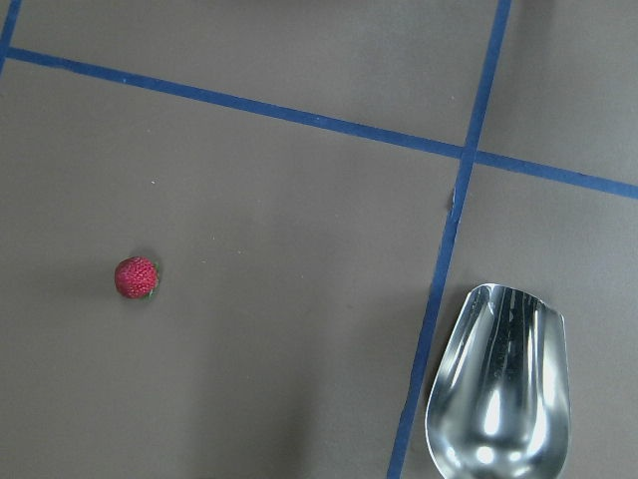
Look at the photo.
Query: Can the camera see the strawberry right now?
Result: yes
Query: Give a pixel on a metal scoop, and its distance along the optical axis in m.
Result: (498, 390), 0.330 m
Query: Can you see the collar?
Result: no
